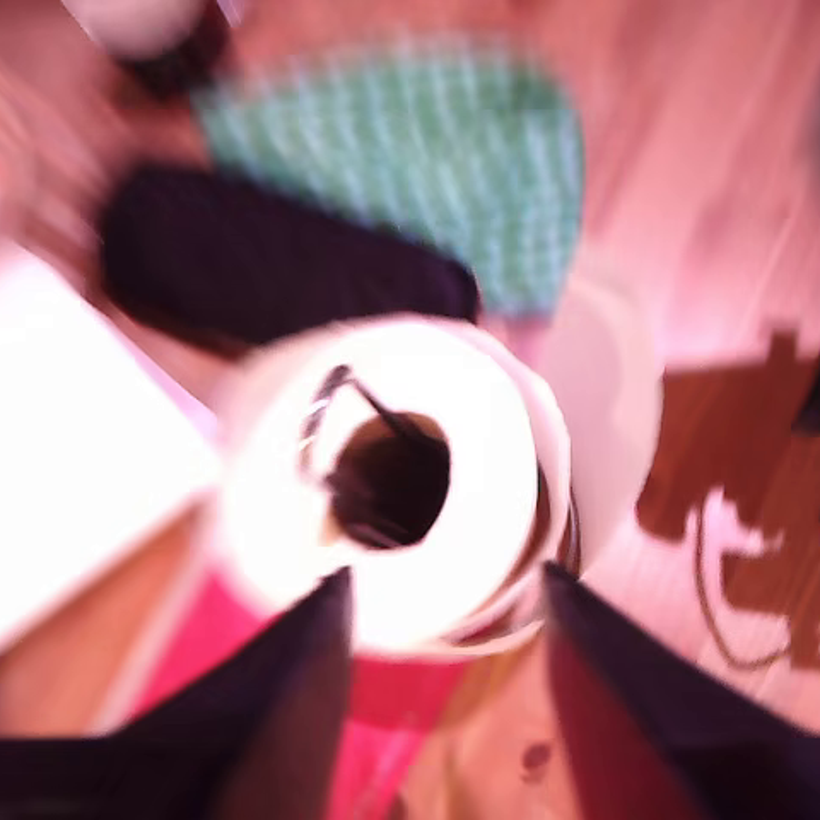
If the robot collected items in top-down order as shown in the photo, which of the bottle at (166, 43) or the paper towel roll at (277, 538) would be collected earlier? The bottle
If you covered the half of the photo that doesn't show the paper towel roll, which half would stay visible, right or left? Left
With the gripper at the image centre, which of its sides is less likely to bump the paper towel roll, left or right? Right
Pulled directly away from the camera, would the bottle at (166, 43) lead the way ahead of the paper towel roll? Yes
